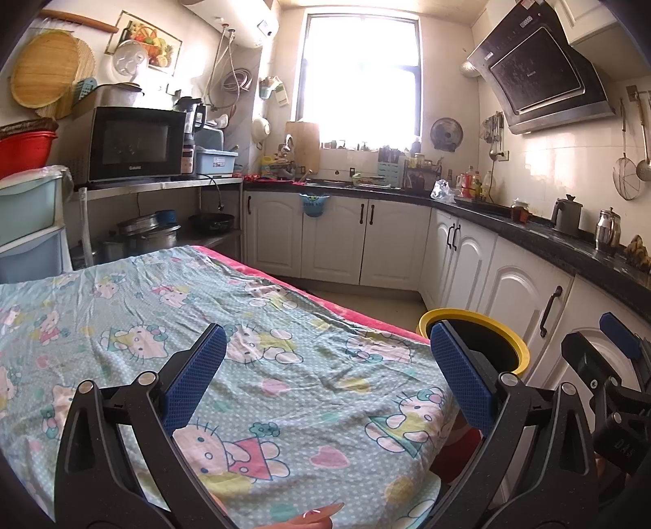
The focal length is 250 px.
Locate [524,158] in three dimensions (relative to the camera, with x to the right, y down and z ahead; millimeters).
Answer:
(1272, -643, 1126)

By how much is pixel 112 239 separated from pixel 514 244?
1549mm

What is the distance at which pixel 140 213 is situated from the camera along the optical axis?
1.122 meters

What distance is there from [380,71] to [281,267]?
1.982 m

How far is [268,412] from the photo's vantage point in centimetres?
22.5

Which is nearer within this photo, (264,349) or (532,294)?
(264,349)

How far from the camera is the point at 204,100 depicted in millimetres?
1440

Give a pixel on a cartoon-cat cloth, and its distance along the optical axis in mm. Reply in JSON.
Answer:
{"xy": [264, 325], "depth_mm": 385}

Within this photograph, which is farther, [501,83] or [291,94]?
[291,94]

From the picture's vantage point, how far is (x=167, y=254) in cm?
63.8

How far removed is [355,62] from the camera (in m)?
1.816

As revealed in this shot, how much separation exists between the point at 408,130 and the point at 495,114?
2.663 ft

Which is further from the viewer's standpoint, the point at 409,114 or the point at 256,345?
the point at 409,114

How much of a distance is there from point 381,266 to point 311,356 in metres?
1.395

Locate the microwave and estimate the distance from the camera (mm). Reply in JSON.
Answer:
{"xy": [129, 145], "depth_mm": 600}

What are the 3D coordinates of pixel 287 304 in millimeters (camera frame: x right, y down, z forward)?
(-71, 84, 460)

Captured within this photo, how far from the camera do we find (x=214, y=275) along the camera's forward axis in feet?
1.789

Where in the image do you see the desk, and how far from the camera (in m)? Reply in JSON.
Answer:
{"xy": [122, 325], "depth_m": 0.304}

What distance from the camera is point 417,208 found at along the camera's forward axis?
1.510 meters

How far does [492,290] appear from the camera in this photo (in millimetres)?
700
